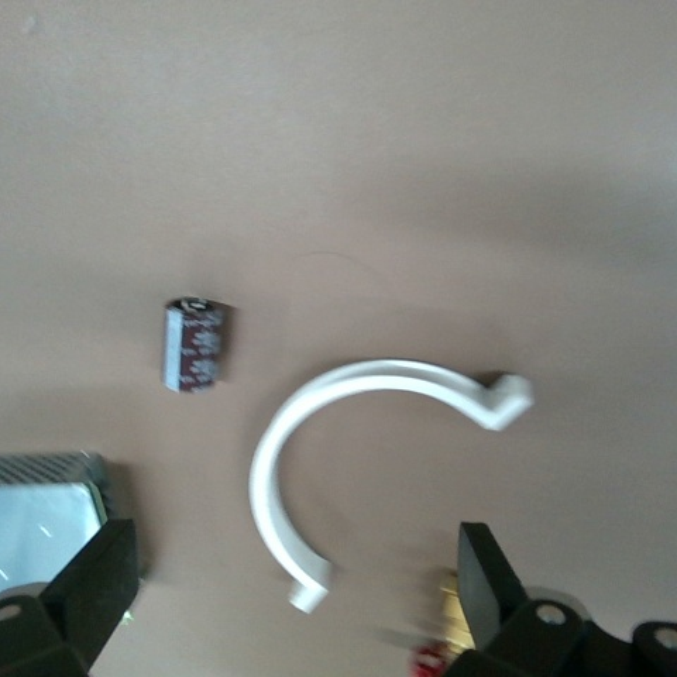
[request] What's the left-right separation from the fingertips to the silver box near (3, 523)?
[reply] Left 194 millimeters.
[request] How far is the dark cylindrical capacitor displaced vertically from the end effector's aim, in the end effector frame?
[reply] Up 50 millimeters.
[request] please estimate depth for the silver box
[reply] 336 millimeters.
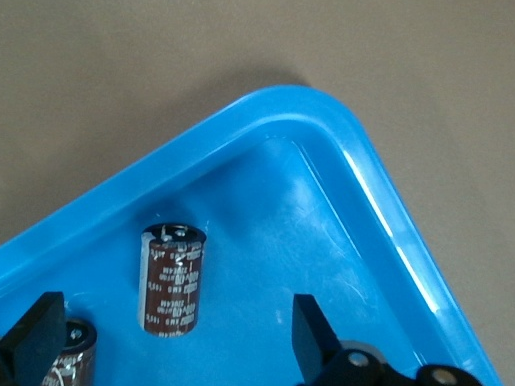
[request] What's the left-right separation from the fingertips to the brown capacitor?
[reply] Left 4 millimeters.
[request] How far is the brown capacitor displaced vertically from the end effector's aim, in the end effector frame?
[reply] Up 14 millimeters.
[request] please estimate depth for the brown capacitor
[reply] 170 millimeters.
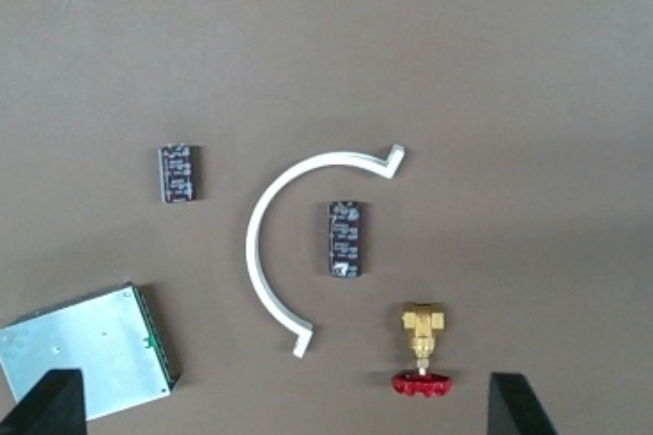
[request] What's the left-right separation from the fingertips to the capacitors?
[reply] Left 117 millimeters.
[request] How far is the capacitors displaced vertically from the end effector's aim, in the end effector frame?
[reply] Up 5 millimeters.
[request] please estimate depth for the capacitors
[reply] 574 millimeters.
